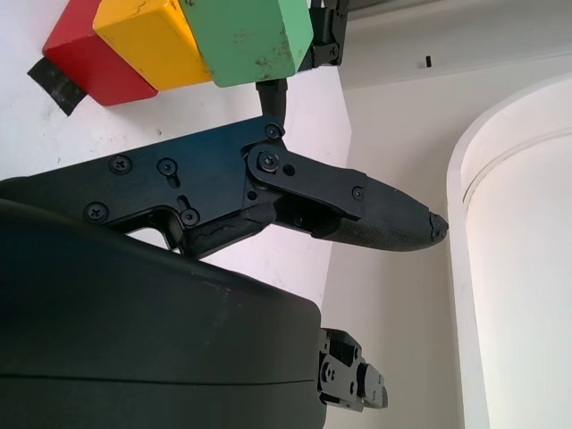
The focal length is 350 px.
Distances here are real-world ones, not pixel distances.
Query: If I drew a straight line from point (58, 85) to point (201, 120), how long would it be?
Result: Approximately 14.5 centimeters.
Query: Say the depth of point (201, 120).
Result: Approximately 34.0 centimeters.
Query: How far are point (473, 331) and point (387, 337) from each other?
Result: Approximately 35.9 centimeters.
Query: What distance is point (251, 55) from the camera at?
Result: Approximately 18.1 centimeters.
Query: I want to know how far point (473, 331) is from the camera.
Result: Approximately 67.7 centimeters.
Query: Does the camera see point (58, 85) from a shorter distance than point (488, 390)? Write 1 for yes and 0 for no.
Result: 1
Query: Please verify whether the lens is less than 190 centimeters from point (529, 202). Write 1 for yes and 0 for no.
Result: 1
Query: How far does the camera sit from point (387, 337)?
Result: Approximately 100.4 centimeters.
